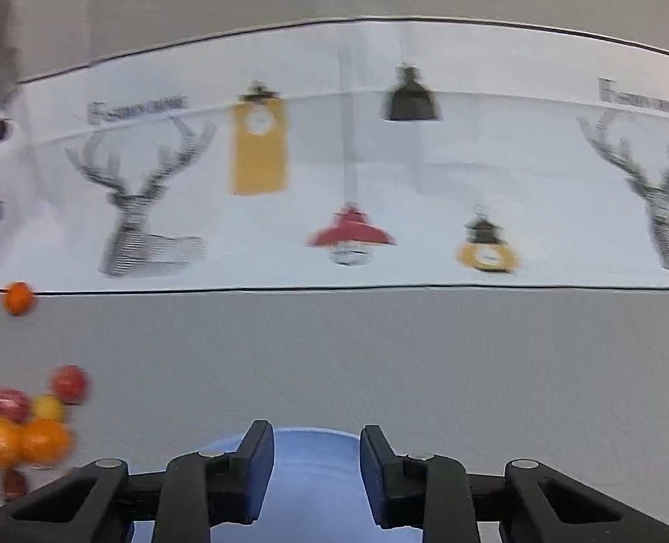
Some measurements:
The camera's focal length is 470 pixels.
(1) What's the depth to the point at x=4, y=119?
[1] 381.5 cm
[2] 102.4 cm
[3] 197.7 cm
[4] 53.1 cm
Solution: [4]
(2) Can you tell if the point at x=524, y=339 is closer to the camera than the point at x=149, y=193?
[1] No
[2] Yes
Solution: [2]
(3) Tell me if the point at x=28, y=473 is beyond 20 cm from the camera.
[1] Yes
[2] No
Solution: [1]
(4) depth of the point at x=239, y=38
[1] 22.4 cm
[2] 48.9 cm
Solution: [2]
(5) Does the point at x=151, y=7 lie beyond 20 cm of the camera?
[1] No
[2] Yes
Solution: [2]
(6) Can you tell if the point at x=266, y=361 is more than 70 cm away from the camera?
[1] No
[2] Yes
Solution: [1]
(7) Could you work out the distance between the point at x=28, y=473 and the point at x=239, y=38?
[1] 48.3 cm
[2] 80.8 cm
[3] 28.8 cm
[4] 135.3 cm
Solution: [1]
